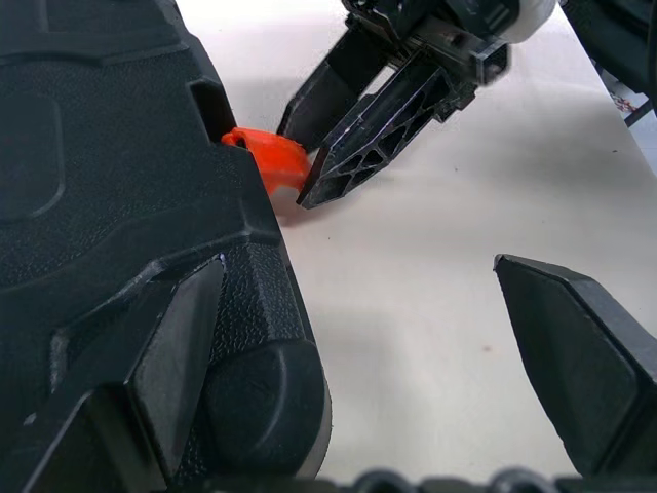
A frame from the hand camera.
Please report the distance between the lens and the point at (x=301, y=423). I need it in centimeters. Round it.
9 centimeters
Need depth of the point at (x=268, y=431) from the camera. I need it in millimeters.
86 millimeters
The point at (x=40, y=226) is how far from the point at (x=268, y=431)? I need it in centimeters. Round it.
9 centimeters
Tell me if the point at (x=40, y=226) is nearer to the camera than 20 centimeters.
Yes
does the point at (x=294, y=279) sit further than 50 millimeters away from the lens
Yes
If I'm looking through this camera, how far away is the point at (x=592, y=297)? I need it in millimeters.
72 millimeters
